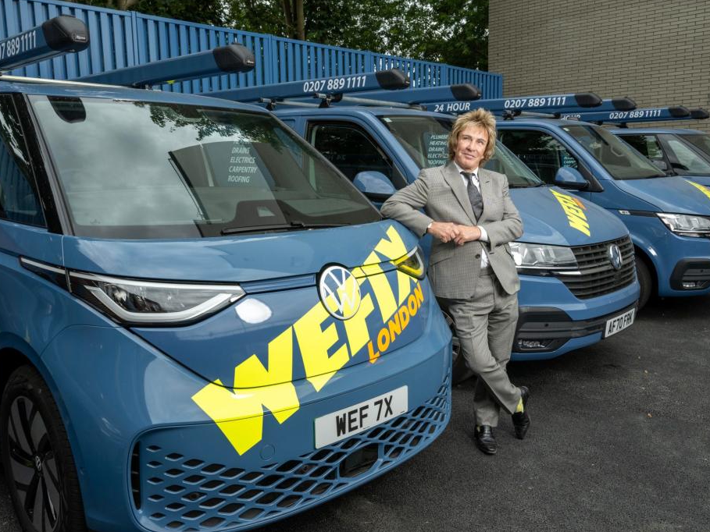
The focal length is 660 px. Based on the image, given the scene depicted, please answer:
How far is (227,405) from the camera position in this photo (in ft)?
6.68

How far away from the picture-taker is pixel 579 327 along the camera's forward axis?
4181mm

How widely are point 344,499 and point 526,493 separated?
84 centimetres

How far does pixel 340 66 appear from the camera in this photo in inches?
437

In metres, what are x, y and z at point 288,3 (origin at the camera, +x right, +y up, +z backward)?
(-1.85, 7.28, -18.25)

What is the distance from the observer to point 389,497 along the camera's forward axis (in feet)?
9.74

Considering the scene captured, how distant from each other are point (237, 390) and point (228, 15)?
22541 millimetres

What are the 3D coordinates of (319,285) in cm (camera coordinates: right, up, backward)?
(-13, -7, -236)

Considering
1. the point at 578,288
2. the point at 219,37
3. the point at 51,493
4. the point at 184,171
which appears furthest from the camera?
the point at 219,37

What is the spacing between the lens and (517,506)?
293cm

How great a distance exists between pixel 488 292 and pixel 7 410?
2.22 metres

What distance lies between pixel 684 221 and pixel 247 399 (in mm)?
5241

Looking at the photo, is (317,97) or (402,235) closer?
(402,235)

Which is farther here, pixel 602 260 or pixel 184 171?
pixel 602 260

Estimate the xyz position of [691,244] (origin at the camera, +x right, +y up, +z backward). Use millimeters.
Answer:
(2992, 191, -6023)

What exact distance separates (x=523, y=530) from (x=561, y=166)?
450 cm

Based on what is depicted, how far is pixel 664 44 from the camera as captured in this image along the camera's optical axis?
45.2 feet

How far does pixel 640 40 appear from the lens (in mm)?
14077

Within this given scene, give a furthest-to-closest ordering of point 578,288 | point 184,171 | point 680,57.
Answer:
point 680,57, point 578,288, point 184,171

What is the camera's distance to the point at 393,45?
32088mm

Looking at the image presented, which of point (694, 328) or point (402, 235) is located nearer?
point (402, 235)

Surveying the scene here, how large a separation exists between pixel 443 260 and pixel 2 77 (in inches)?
108

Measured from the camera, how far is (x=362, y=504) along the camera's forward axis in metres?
2.90
